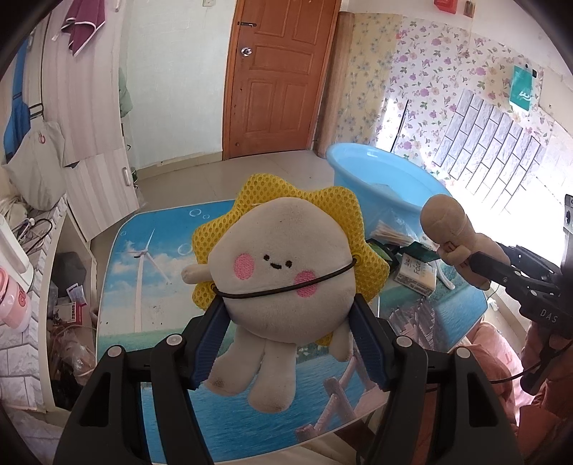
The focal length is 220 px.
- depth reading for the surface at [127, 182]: 80 cm
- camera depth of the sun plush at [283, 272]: 10 cm
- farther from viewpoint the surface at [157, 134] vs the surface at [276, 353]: the surface at [157, 134]
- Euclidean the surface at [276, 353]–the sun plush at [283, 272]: 4 cm
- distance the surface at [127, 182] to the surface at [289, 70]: 142 cm
